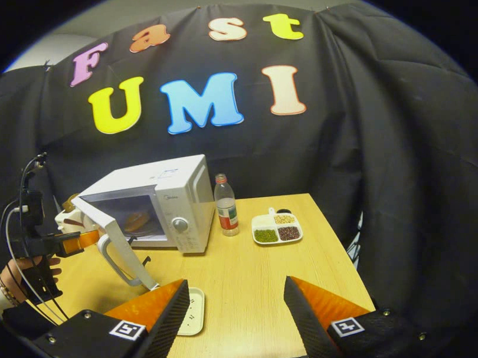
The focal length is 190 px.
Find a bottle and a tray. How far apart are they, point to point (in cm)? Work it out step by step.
Bottle: at (223, 191), depth ~ 53.7 cm
Tray: at (263, 222), depth ~ 62.1 cm
Gap across the image ~ 16.7 cm
Depth gap = 62.1 - 53.7 = 8.4 cm
Straight-line distance = sqrt(gap across the image**2 + depth gap**2) = sqrt(16.7**2 + 8.4**2) = 18.7 cm
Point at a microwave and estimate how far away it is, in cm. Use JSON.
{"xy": [153, 196], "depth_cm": 47.0}
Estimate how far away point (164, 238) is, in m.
0.564
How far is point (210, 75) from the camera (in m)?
0.649
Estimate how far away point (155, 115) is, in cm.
71.5
